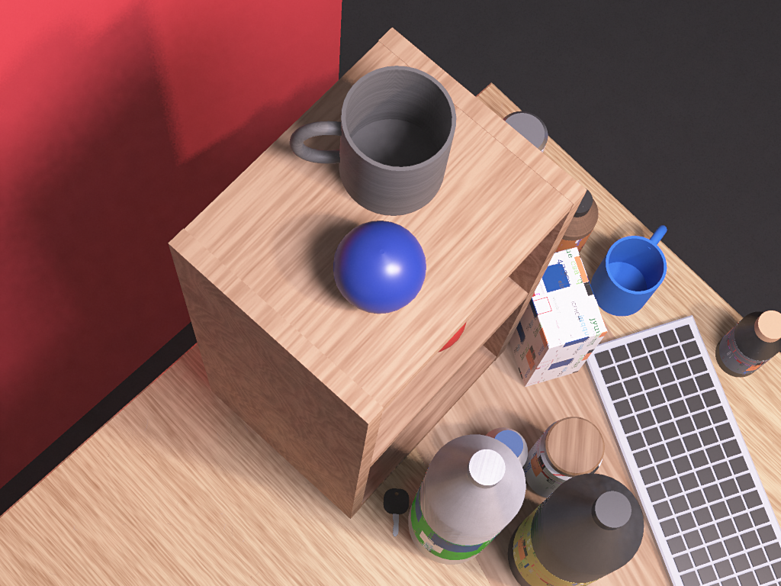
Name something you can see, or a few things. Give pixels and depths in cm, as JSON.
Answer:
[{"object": "bottle", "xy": [577, 533], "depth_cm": 114.8}, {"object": "ball", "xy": [379, 267], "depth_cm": 93.6}]

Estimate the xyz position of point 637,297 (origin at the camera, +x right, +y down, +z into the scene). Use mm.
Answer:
(260, 4, 1425)

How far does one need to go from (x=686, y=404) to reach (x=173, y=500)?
552mm

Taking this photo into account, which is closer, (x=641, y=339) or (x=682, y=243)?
(x=641, y=339)

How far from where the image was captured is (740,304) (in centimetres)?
240.1

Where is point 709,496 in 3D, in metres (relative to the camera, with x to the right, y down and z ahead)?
(0.334, 0.213, 1.418)

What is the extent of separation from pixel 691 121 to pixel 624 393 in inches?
46.52

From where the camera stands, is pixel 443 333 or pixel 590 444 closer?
pixel 443 333

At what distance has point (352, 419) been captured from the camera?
0.996 metres

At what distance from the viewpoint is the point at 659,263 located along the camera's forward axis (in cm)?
144.3

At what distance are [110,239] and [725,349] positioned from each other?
812 millimetres

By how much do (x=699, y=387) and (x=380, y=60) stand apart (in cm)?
59.5

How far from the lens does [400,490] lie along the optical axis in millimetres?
1416

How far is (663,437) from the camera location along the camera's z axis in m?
1.436

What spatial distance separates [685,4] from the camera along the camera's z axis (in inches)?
101.62

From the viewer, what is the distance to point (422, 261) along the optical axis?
0.957 meters

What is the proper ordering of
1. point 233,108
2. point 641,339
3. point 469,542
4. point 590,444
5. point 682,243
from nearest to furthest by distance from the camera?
point 469,542
point 590,444
point 641,339
point 233,108
point 682,243

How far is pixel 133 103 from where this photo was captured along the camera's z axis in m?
1.532
